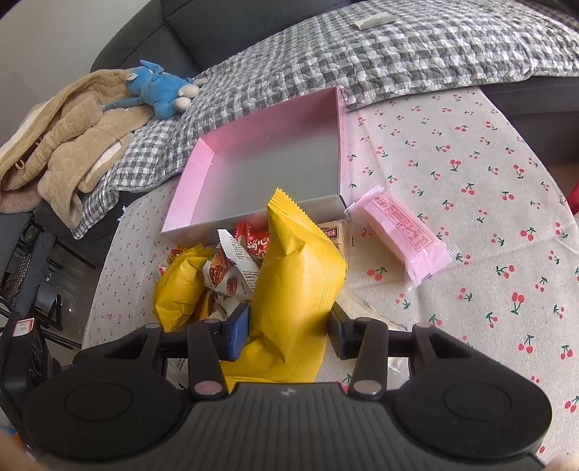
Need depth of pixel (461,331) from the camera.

16.5 centimeters

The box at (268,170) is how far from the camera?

35.8 centimeters

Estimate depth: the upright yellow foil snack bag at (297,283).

12.4 centimeters

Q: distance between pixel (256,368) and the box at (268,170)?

28.9 centimeters

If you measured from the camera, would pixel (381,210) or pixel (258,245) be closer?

pixel (381,210)

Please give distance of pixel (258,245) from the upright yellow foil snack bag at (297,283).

14.6 centimeters

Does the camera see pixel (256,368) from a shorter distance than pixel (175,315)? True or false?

true

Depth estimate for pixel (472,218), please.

20.2 centimeters

